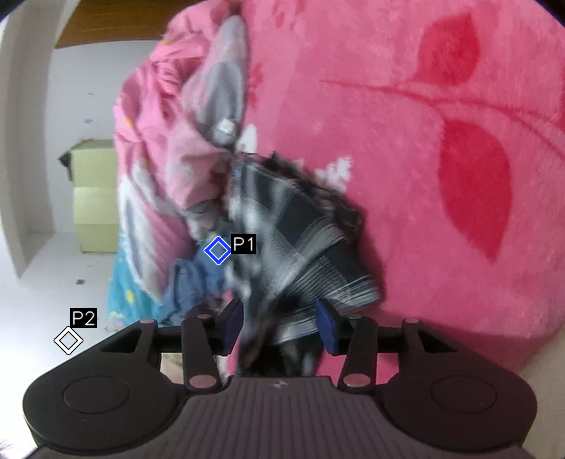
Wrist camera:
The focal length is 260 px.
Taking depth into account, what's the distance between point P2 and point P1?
The real-world distance between point P2 and point P1 is approximately 161.7 centimeters.
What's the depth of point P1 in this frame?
Looking through the camera, point P1 is about 63.8 centimeters away.
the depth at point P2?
Point P2 appears at a camera distance of 130.4 centimeters.
